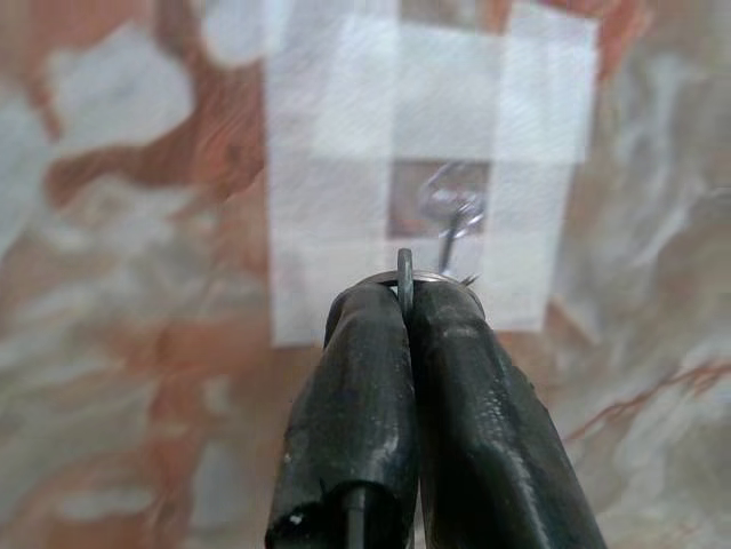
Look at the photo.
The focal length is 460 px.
Q1. Is the surface at (657, 402) farther from the camera than the surface at (171, 453)? (yes/no)
A1. Yes

Q2. What is the true 3D distance from the surface at (567, 207) to the surface at (575, 440)?
A2. The distance of the surface at (567, 207) from the surface at (575, 440) is about 4.1 in.

Q3. Which of the surface at (610, 458) and the surface at (567, 207) is at the greater distance from the camera?
A3. Between the surface at (567, 207) and the surface at (610, 458), the one that lies farther from the camera is the surface at (610, 458).

